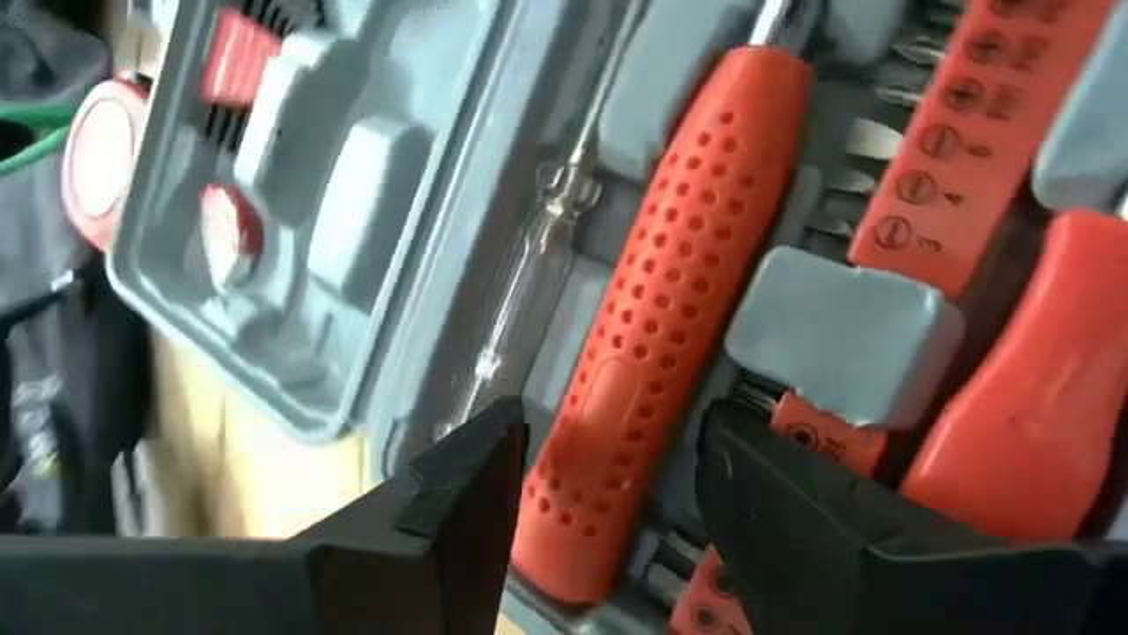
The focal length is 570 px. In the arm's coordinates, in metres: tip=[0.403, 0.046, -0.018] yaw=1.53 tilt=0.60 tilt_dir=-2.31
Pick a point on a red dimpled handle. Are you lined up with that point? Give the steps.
Red dimpled handle: pixel (679, 302)
Where the gripper would land if lowered vertically: (621, 422)
Offset right in the image ≈ 0.016 m
Offset up in the image ≈ 0.022 m
Image right, in the arm's axes = (cos(yaw), sin(yaw)) = (cos(1.53), sin(1.53)) = (0.041, 0.999)
Image up, in the arm's axes = (-sin(yaw), cos(yaw)) = (-0.999, 0.041)
Move = offset right × image right + offset up × image up = 0.016 × (0.041, 0.999) + 0.022 × (-0.999, 0.041) = (-0.021, 0.017) m
Target = tip + move = (0.403, 0.046) + (-0.021, 0.017) = (0.382, 0.063) m
Distance to move = √((-0.021)² + 0.017²) = 0.027 m
Lined up (within 0.02 m)? 0.027 ≥ 0.02, so no
